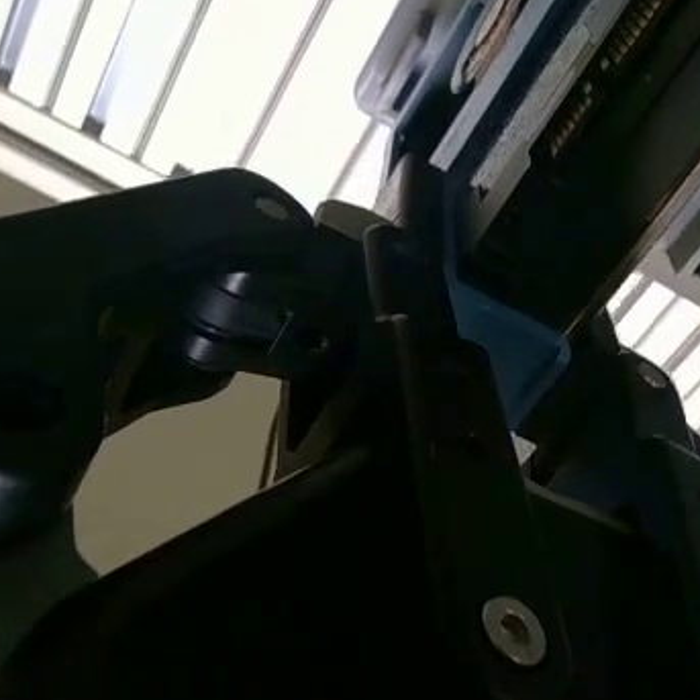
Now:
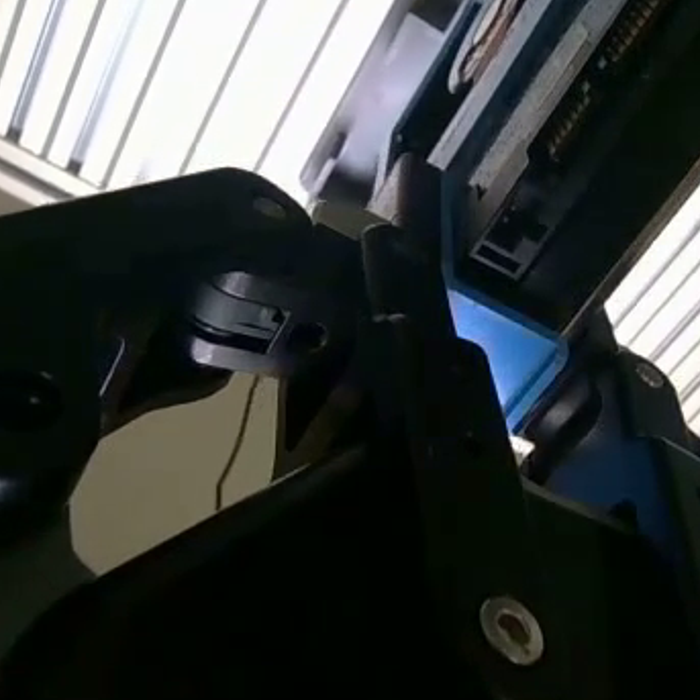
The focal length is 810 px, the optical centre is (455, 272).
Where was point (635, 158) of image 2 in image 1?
moved
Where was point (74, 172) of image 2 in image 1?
[2, 83]
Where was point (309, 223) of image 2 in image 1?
on the gripper
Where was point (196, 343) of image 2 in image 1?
on the gripper
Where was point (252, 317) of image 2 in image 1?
moved
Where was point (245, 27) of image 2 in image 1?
out of view
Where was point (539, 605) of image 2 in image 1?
on the gripper
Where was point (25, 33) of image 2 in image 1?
out of view
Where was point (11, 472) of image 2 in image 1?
on the gripper
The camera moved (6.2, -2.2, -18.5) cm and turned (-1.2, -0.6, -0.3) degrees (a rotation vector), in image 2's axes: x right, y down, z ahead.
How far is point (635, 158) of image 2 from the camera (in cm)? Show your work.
Match in image 1: it moved, so can't triangulate
Estimated depth ≈ 12.1 cm
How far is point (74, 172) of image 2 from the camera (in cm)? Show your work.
Match in image 1: (2, 83)
Lens distortion: small
With the camera's turn undone = (2, 83) rotated by (1.2, 0.6, 0.3) degrees = (12, 64)
Disparity in y = 64 - 172 = -108 px
Pixels from centre = 64 - 272 = -208 px
Depth = (focal length × move down - pixels from centre × move ahead) / disparity = (810 × (-2.2) - (-208) × (-18.5)) / (-108) = (-1782 - 3848) / (-108) = -5630 / (-108) = 52.1 cm
